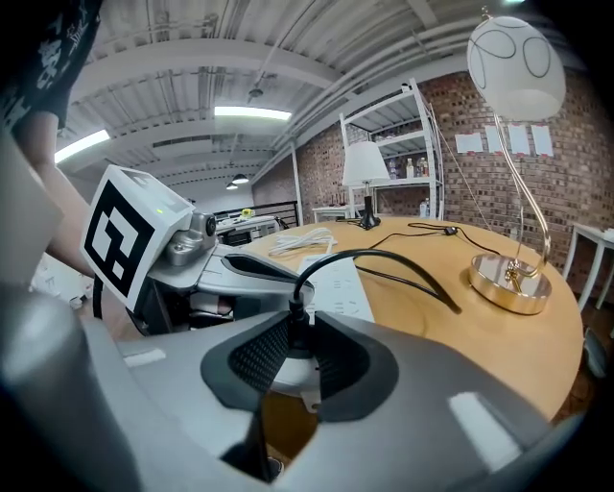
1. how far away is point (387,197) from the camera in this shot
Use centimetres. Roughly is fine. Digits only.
173
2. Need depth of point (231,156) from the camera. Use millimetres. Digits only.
3273
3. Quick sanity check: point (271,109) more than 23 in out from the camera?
Yes
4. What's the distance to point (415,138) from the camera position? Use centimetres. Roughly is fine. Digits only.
90
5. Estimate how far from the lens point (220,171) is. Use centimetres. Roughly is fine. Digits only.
408
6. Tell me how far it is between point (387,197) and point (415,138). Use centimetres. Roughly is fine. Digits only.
89
